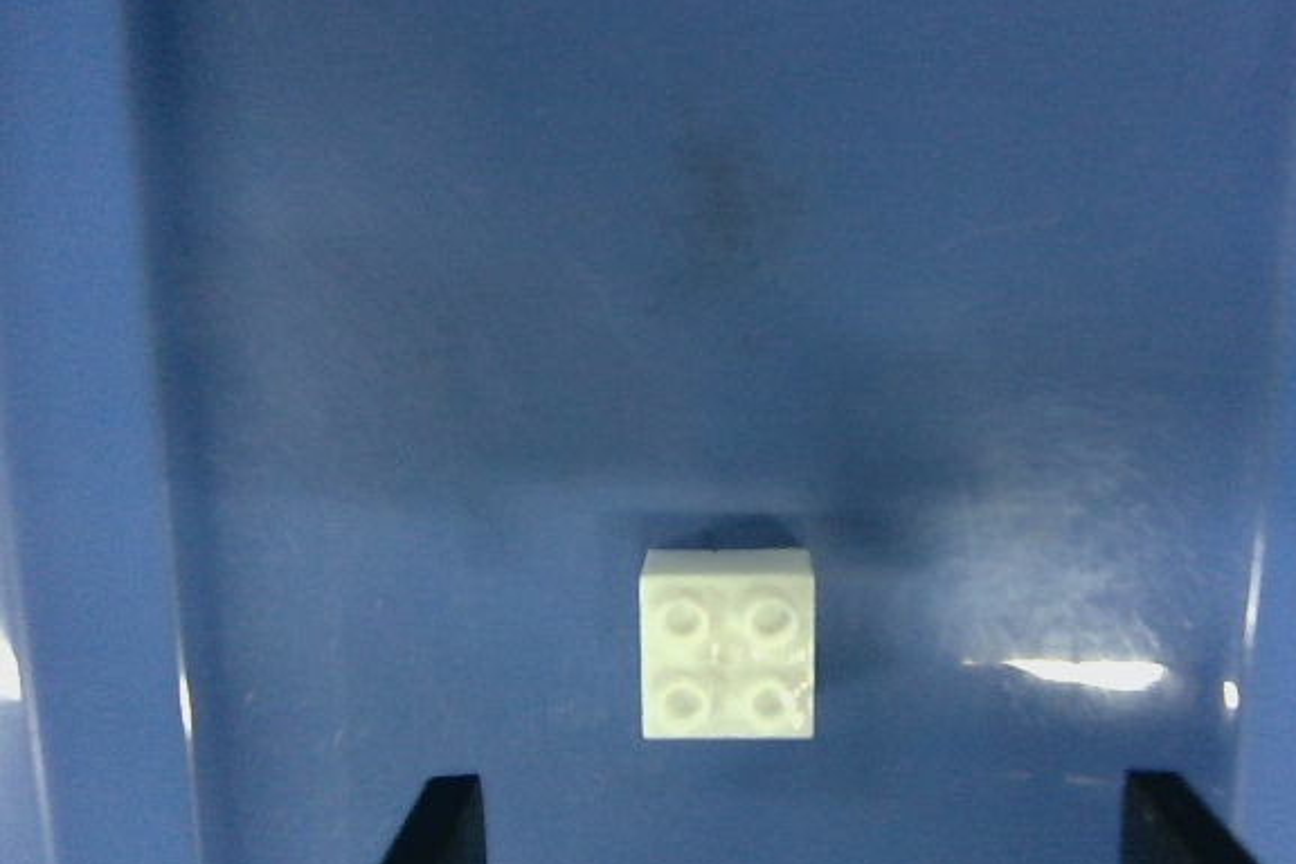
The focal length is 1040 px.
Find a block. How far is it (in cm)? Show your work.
Location: (727, 617)
Edges: (727, 552), (727, 736)
Span in the image = 736 − 552 = 184 px
Physical span ≈ 3.4 cm
Depth = focal length × physical span / span in the image = 1040 × 3.4 / 184 = 19.2 cm
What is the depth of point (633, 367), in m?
0.205
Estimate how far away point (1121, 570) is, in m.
0.210
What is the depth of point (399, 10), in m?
0.196
